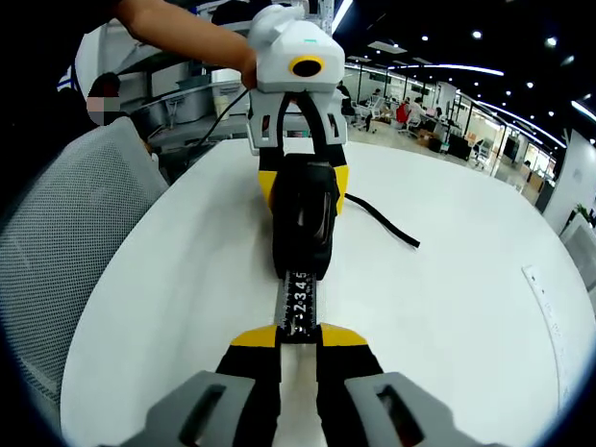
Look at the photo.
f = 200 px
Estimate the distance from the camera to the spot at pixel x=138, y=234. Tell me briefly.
0.198 m, roughly.
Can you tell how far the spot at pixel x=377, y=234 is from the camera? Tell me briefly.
It's about 0.214 m away.
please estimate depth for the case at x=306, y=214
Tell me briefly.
0.136 m.
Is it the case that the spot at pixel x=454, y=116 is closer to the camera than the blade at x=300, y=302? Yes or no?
No
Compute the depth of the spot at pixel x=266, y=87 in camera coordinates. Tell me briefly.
0.153 m.
